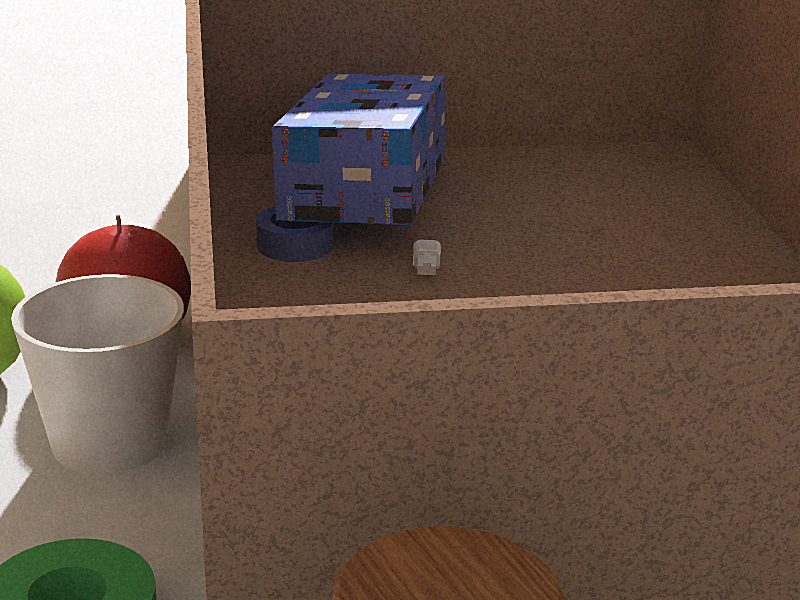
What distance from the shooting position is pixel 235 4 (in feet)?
3.339

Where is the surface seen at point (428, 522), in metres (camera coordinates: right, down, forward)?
(0.011, 0.082, 0.519)

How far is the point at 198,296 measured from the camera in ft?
1.591

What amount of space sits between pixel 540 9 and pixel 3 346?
19.98 inches

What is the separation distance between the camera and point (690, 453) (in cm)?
52.2

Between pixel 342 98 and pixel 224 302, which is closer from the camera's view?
pixel 224 302

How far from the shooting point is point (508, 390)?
0.498m

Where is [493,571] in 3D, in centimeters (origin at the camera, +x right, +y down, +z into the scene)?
(3.0, 8.7, 44.7)

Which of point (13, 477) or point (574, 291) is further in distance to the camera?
point (574, 291)

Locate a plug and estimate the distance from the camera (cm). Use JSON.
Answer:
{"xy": [427, 256], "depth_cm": 88.3}

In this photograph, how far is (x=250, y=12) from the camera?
1.022 metres

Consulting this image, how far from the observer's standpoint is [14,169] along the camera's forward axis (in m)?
1.042

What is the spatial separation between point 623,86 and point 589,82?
0.028m

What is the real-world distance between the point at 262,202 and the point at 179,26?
466 millimetres

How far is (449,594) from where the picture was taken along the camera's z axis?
437mm

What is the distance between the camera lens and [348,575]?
0.444 m

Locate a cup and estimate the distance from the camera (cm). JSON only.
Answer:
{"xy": [102, 386], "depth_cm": 65.5}

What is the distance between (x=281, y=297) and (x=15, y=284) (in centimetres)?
17.0
